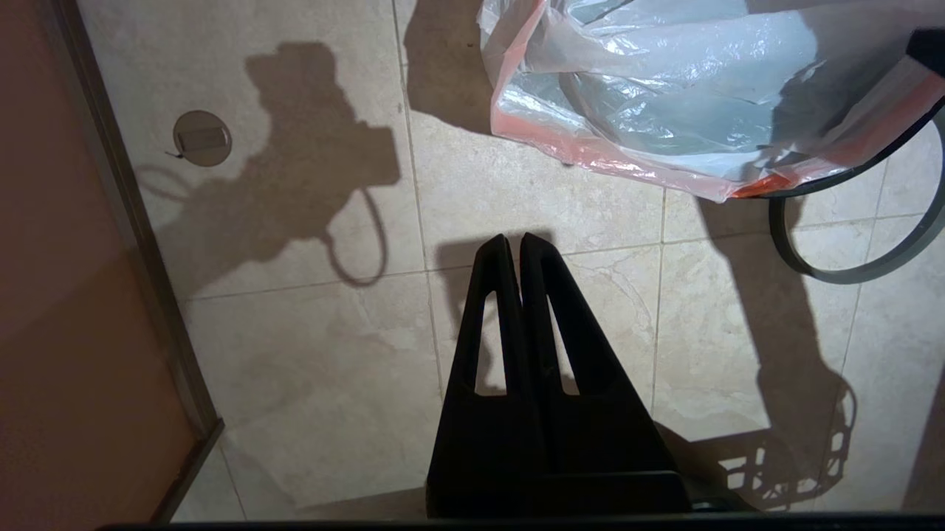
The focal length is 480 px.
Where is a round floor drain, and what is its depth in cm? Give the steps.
Location: (201, 138)
Opposite edges: (173, 138), (232, 138)
Size in pixels = 232 - 173 = 59 px
Real size ≈ 6.2 cm
Distance = focal length × real size / size in pixels = 480 × 6.2 / 59 = 50.4 cm
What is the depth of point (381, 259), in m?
0.588
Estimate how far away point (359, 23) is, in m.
0.498
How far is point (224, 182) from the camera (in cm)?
53.9
